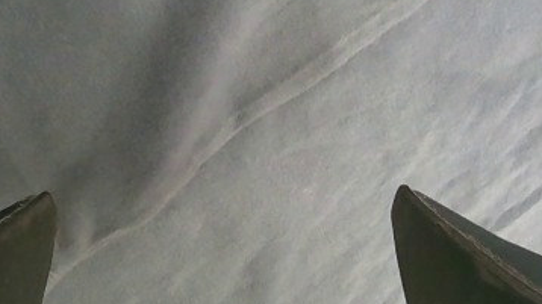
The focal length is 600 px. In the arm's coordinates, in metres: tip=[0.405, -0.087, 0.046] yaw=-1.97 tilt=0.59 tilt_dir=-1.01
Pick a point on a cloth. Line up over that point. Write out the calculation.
Cloth: pixel (233, 99)
Where the gripper would land: (180, 150)
Error right in the picture ≈ 0.018 m
Error up in the picture ≈ 0.014 m
Picture right, in the arm's axes = (cos(yaw), sin(yaw)) = (cos(-1.97), sin(-1.97)) = (-0.389, -0.921)
Picture up, in the arm's axes = (-sin(yaw), cos(yaw)) = (0.921, -0.389)
Move = error right × picture right + error up × picture up = 0.018 × (-0.389, -0.921) + 0.014 × (0.921, -0.389) = (0.006, -0.022) m
New position = tip + move = (0.405, -0.087) + (0.006, -0.022) = (0.411, -0.109) m
Distance to move = √(0.006² + (-0.022)²) = 0.023 m
Lined up to begin with (within 0.02 m)? 0.023 ≥ 0.02, so no
